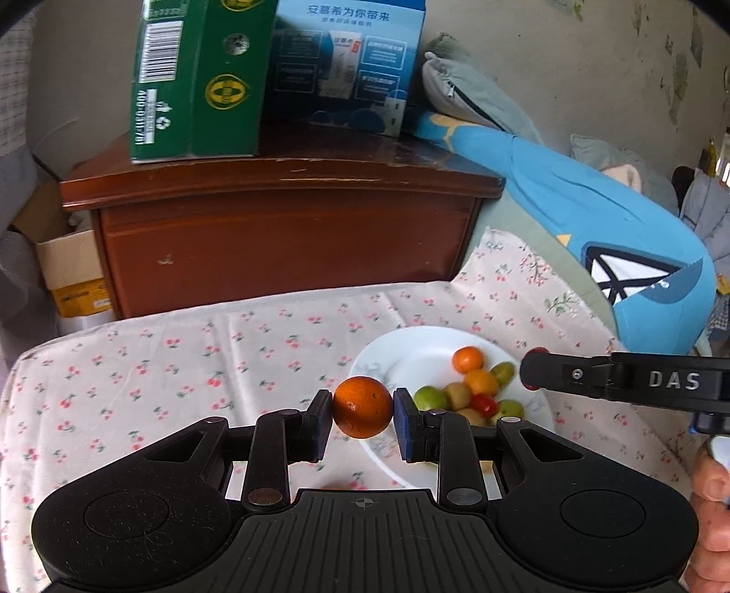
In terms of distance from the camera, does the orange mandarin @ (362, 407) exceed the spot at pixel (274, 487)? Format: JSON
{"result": true}

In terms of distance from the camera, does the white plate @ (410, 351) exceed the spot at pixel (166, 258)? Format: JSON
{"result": true}

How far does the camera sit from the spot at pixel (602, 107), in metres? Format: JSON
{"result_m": 0.830}

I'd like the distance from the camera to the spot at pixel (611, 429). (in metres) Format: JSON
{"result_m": 0.290}

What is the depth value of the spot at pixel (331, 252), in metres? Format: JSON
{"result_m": 0.373}

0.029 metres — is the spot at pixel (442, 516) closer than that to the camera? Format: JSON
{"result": false}

